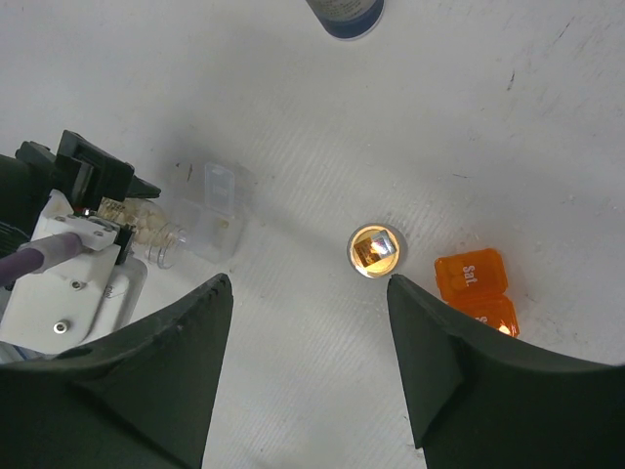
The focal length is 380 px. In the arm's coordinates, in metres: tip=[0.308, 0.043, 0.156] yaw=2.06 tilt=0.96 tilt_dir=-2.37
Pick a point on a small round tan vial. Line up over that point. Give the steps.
Small round tan vial: at (374, 246)
Going straight down, the gripper lands at: (379, 267)
Error right in the image: about -0.003 m
Error up in the image: about 0.014 m
Image right, in the arm's axes = (cos(yaw), sin(yaw)) = (cos(2.06), sin(2.06)) = (-0.470, 0.883)
Image up, in the arm's axes = (-sin(yaw), cos(yaw)) = (-0.883, -0.470)
Move = error right * image right + error up * image up = -0.003 * (-0.470, 0.883) + 0.014 * (-0.883, -0.470) = (-0.011, -0.009) m
New position = tip + move = (0.308, 0.043) + (-0.011, -0.009) = (0.297, 0.034) m
Distance to move = sqrt((-0.011)^2 + (-0.009)^2) = 0.014 m
Lined up to begin with (within 0.02 m)? 0.014 < 0.02, so yes
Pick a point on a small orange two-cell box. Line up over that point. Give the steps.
Small orange two-cell box: at (472, 280)
Going straight down, the gripper lands at: (379, 267)
Error right in the image: about 0.061 m
Error up in the image: about -0.006 m
Image right, in the arm's axes = (cos(yaw), sin(yaw)) = (cos(2.06), sin(2.06)) = (-0.470, 0.883)
Image up, in the arm's axes = (-sin(yaw), cos(yaw)) = (-0.883, -0.470)
Move = error right * image right + error up * image up = 0.061 * (-0.470, 0.883) + (-0.006) * (-0.883, -0.470) = (-0.023, 0.057) m
New position = tip + move = (0.308, 0.043) + (-0.023, 0.057) = (0.285, 0.100) m
Distance to move = sqrt((-0.023)^2 + 0.057^2) = 0.061 m
Lined up to begin with (within 0.02 m)? 0.061 >= 0.02, so no
